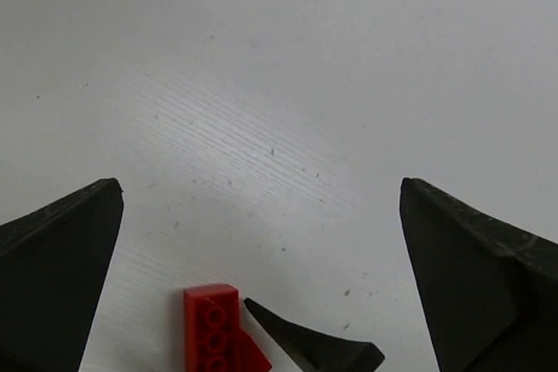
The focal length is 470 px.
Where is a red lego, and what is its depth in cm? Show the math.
Location: (226, 364)
Edges: (185, 351), (258, 348)
Apparent size = √((258 − 185)² + (351 − 348)²) = 73 px
True size ≈ 5.1 cm
Distance from the camera = focal length × true size / apparent size = 470 × 5.1 / 73 = 32.8 cm
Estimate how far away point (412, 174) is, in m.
0.416
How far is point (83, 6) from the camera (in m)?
0.291
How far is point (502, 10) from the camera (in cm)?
49.0
